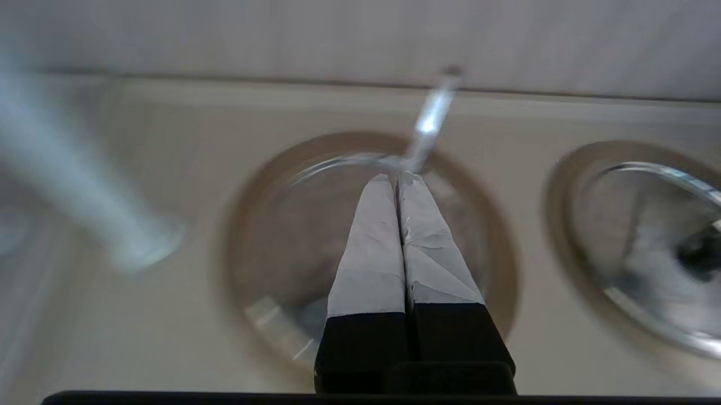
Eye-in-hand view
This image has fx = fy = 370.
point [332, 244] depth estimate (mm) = 380
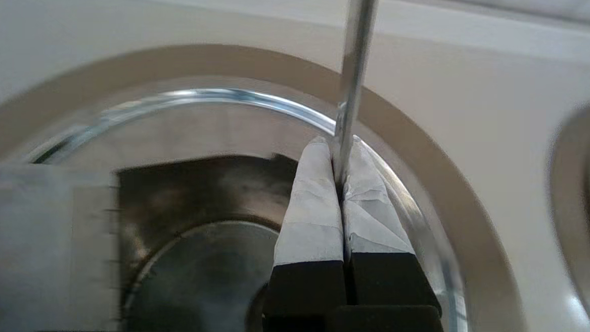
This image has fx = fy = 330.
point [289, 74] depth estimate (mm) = 244
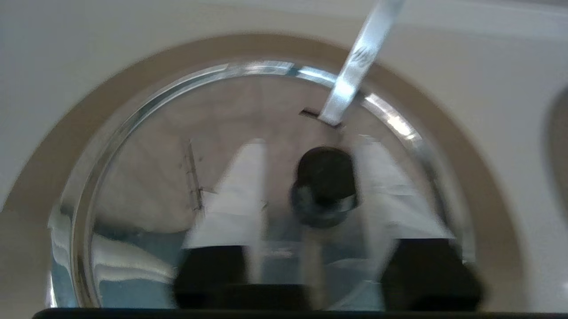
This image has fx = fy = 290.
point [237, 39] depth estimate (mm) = 247
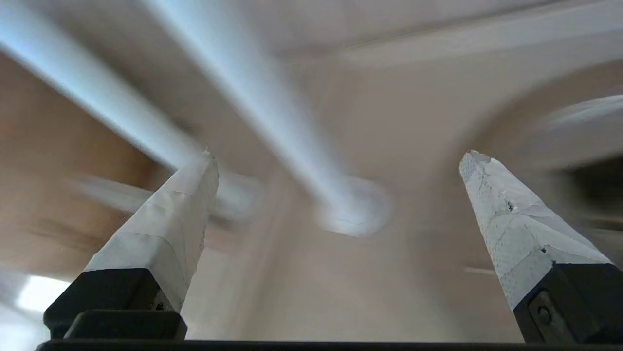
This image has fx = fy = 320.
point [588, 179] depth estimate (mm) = 223
